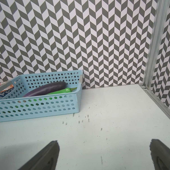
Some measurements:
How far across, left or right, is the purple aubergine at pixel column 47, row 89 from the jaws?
227 mm left
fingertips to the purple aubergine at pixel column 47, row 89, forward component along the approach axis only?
298 mm
